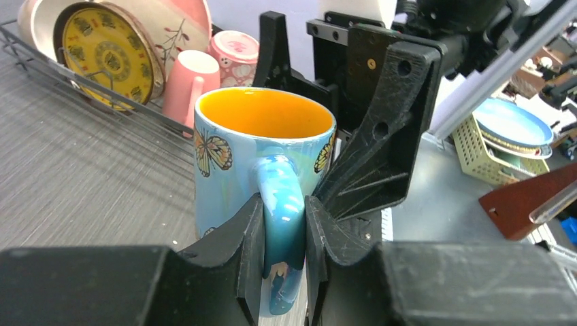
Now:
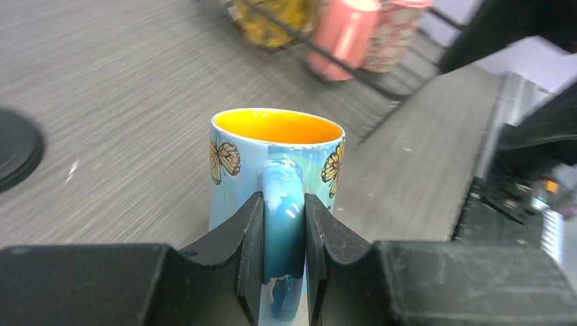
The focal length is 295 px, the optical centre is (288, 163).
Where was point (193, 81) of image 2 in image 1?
[37, 163]
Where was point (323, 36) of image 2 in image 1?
[174, 97]
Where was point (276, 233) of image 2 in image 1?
moved
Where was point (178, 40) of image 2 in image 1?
[4, 116]
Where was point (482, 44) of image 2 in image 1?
moved
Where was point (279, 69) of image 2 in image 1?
[137, 128]
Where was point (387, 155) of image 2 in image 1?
hidden
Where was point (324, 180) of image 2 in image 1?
moved
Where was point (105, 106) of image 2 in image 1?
out of view
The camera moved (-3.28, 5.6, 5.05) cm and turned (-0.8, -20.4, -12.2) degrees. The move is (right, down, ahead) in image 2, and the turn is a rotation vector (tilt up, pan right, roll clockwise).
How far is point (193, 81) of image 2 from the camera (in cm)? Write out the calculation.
In image 1: (37, 163)
Lens distortion: small
Without the rotation = (37, 163) rotated by (0.8, 20.4, 12.2) degrees = (185, 126)
Disparity in y = 126 - 81 = 45 px
Pixels from centre = 126 - 163 = -37 px
Depth = (focal length * move down - pixels from centre * move ahead) / disparity = (295 * 5.6 - (-37) * 5.05) / 45 = (1652 - (-186.85)) / 45 = 1838.85 / 45 = 40.9 cm
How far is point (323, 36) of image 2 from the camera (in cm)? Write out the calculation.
In image 1: (174, 97)
Lens distortion: small
Without the rotation = (174, 97) rotated by (0.8, 20.4, 12.2) degrees = (299, 86)
Disparity in y = 86 - 36 = 50 px
Pixels from centre = 86 - 163 = -77 px
Depth = (focal length * move down - pixels from centre * move ahead) / disparity = (295 * 5.6 - (-77) * 5.05) / 50 = (1652 - (-388.85)) / 50 = 2040.85 / 50 = 40.8 cm
